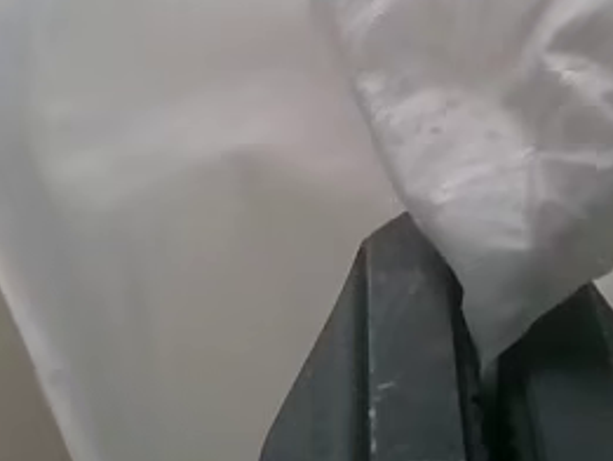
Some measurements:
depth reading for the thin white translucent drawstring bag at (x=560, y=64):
76 mm
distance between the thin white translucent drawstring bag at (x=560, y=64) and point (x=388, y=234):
20 mm
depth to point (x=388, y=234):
76 mm
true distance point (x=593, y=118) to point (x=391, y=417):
28 mm
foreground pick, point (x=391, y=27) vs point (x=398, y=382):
Point (x=398, y=382)
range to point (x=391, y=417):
63 mm
